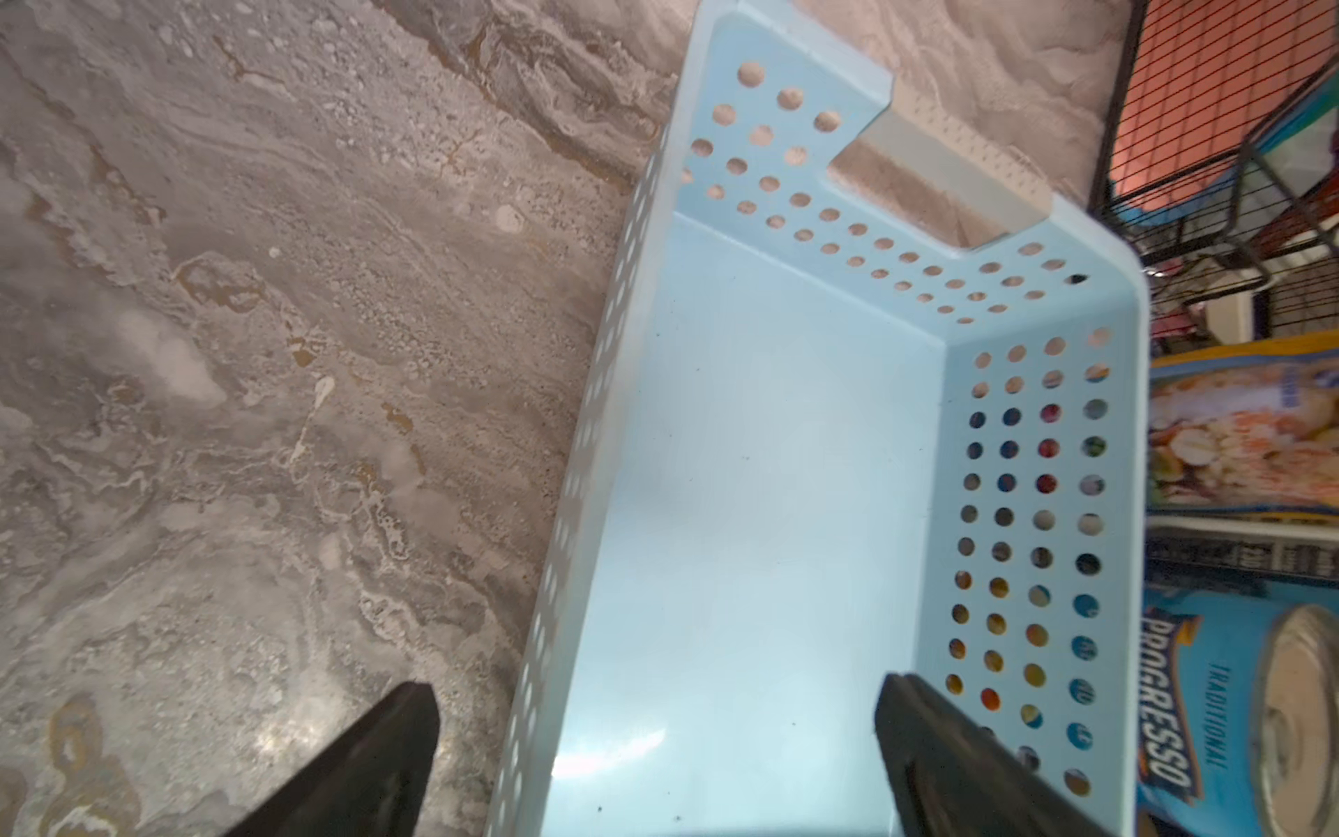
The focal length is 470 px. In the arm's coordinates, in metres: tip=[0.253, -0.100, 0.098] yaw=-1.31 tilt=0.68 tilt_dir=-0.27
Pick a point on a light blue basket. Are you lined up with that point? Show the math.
Light blue basket: at (783, 507)
Spot straight below the gripper: (573, 594)
Offset right in the image: about 0.093 m
Offset up in the image: about 0.027 m
Image right, in the arm's axes = (cos(yaw), sin(yaw)) = (cos(-1.31), sin(-1.31)) = (0.258, -0.966)
Image up, in the arm's axes = (-sin(yaw), cos(yaw)) = (0.966, 0.258)
Move = offset right * image right + offset up * image up = 0.093 * (0.258, -0.966) + 0.027 * (0.966, 0.258) = (0.050, -0.083) m
Goal = tip + move = (0.253, -0.100) + (0.050, -0.083) = (0.303, -0.183) m
Distance to move = sqrt(0.050^2 + (-0.083)^2) = 0.097 m
Lined up (within 0.02 m)? 0.097 >= 0.02, so no
